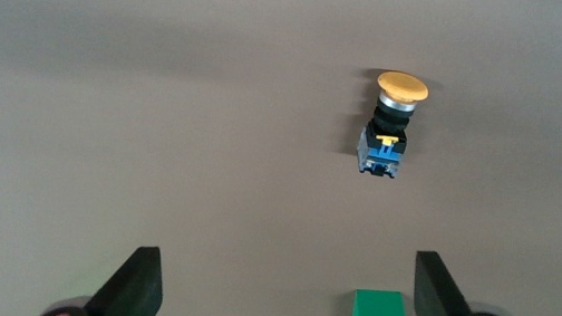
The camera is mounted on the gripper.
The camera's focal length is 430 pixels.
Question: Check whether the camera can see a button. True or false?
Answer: true

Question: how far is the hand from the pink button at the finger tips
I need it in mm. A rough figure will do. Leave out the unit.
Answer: no pink button in view

